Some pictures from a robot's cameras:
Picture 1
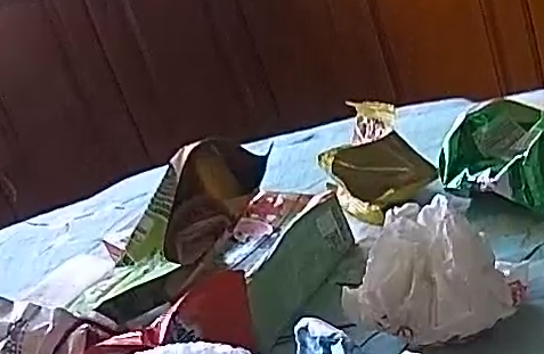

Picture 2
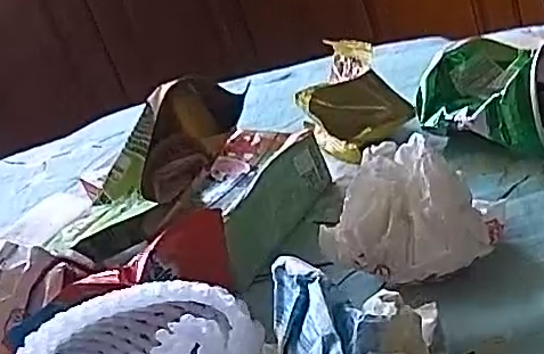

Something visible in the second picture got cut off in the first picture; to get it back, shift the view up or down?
Down.
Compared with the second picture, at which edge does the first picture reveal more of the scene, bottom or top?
Top.
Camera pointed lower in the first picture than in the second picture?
No.
